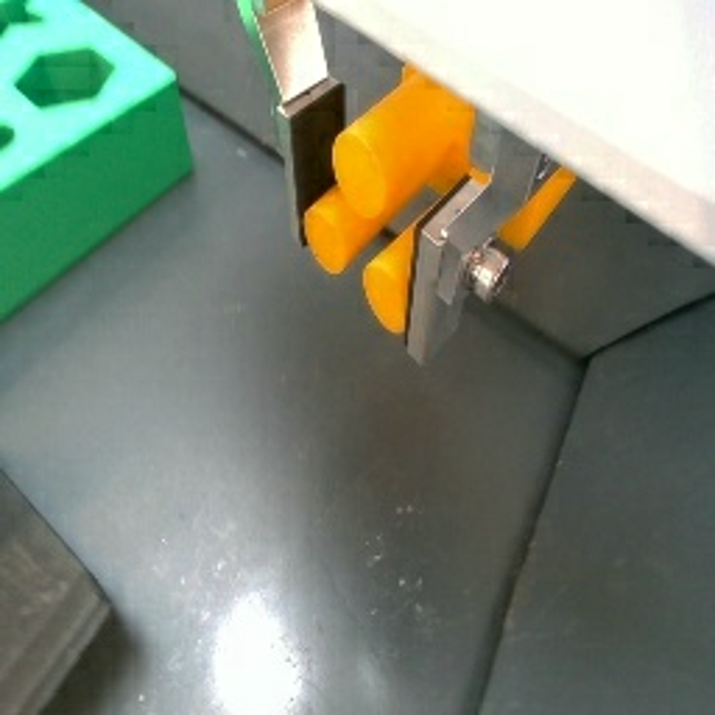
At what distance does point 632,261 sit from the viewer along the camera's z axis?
0.726ft

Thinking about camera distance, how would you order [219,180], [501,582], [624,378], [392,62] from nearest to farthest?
[501,582] → [624,378] → [392,62] → [219,180]

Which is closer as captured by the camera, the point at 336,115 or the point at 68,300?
the point at 336,115

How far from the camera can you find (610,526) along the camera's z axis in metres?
0.172

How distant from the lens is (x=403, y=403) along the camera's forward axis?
0.225 m

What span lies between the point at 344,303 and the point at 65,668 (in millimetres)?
174

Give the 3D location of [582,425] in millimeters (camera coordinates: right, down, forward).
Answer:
(113, 25, 210)

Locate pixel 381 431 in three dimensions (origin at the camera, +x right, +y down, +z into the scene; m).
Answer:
(0.016, 0.028, 0.217)

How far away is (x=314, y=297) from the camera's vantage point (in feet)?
0.827

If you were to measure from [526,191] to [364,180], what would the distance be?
44mm

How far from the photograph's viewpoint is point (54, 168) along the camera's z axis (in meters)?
0.221

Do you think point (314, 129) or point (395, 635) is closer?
point (314, 129)

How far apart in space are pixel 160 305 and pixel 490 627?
0.205 metres

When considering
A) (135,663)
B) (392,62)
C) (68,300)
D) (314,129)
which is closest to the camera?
(314,129)

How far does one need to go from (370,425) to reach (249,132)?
0.186 meters

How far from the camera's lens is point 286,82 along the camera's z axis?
128 mm

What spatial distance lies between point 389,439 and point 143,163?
0.629ft

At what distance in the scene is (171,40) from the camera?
32.5 centimetres

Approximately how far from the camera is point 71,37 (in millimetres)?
265

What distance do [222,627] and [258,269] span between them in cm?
14.7

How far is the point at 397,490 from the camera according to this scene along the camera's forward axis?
0.204 meters

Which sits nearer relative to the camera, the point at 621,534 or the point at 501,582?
the point at 621,534

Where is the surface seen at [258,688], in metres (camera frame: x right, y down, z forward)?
(-0.035, 0.095, 0.165)
